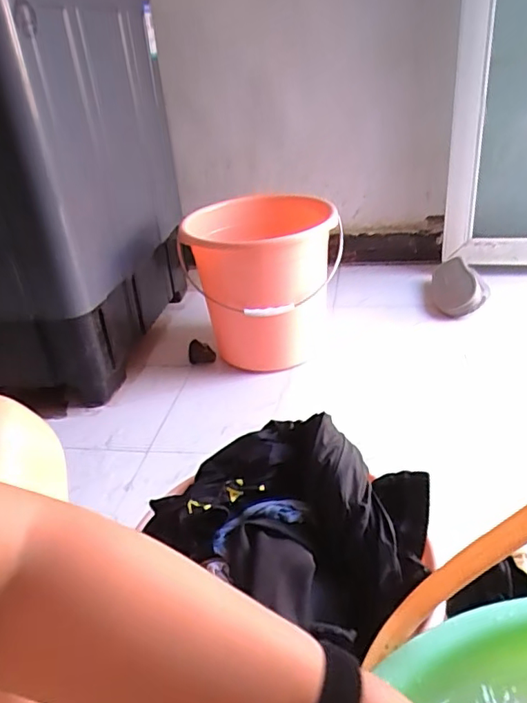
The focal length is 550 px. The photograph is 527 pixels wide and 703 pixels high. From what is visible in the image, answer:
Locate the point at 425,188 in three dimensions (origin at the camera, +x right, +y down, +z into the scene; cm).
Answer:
(42.2, -42.6, 143.6)

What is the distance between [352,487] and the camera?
0.610 m

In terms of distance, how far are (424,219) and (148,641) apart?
1.445m

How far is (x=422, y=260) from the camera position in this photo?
61.53 inches

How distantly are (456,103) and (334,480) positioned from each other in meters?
0.879

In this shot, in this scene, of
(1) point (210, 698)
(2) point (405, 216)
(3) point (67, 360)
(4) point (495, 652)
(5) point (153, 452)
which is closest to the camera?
(1) point (210, 698)

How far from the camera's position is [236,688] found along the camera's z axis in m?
0.227

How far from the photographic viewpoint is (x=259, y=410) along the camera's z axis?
3.633ft

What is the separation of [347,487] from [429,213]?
108.2cm

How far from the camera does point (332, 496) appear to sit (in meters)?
0.620

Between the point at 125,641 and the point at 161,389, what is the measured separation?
100.6 centimetres

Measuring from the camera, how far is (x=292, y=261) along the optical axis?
1.068 meters

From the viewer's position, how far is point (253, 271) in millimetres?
1098

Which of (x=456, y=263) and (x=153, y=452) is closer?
(x=153, y=452)

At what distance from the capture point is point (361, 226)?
153.6 cm

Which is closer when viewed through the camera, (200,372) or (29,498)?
(29,498)

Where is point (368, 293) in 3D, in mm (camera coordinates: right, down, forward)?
(271, -150, 1414)

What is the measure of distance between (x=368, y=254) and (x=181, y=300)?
0.572m

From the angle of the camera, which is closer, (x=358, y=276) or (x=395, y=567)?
(x=395, y=567)

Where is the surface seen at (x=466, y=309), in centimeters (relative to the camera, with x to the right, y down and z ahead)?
(46.2, -9.6, 125.0)

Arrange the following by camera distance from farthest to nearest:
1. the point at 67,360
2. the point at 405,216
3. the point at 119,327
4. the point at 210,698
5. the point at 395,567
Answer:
the point at 405,216, the point at 119,327, the point at 67,360, the point at 395,567, the point at 210,698

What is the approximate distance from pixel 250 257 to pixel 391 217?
24.40 inches

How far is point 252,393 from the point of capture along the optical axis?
1.154 metres
